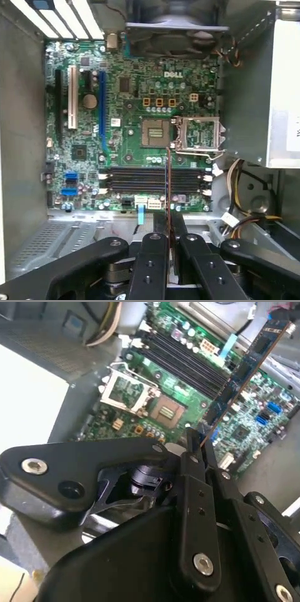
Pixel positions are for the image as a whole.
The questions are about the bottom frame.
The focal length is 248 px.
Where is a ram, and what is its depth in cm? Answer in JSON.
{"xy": [246, 371], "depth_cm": 13.9}
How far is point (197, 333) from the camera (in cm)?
30.9
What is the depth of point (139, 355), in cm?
31.7
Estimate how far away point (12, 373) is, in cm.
19.4
